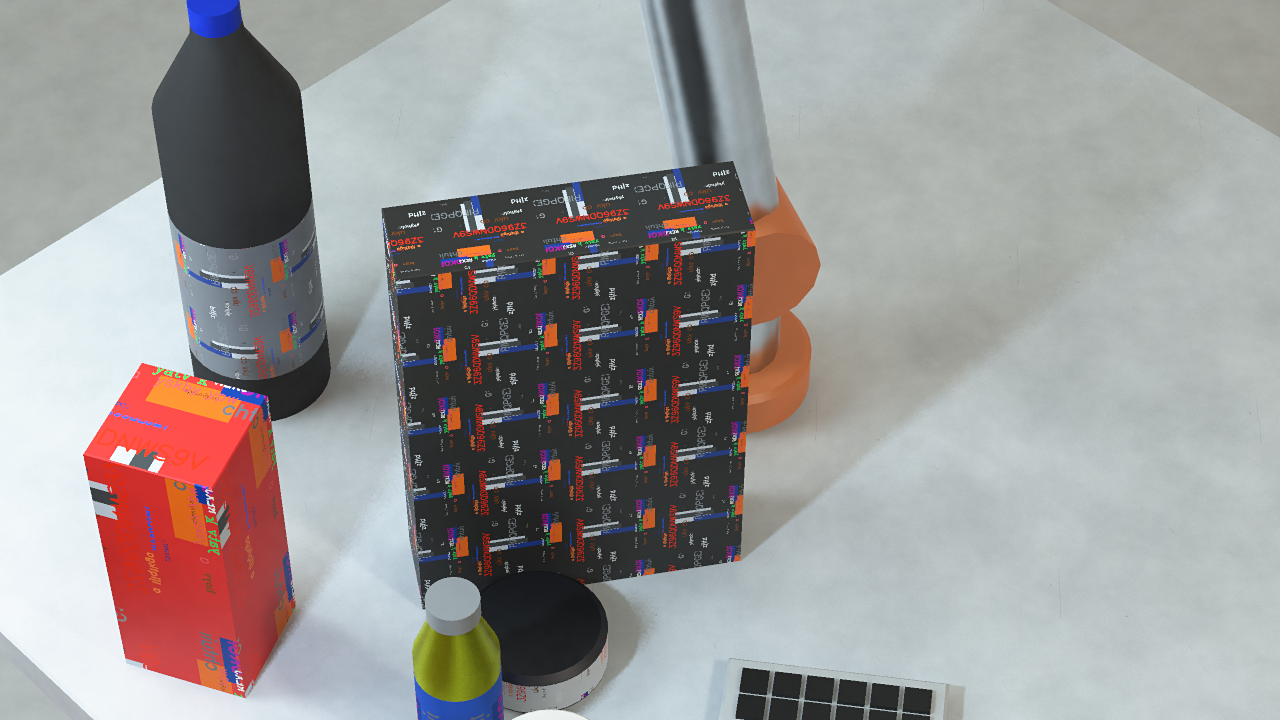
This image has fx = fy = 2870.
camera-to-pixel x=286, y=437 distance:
1.82 m
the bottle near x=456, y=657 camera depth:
1.55 m
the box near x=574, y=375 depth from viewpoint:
1.60 m
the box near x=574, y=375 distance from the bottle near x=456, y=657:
0.17 m
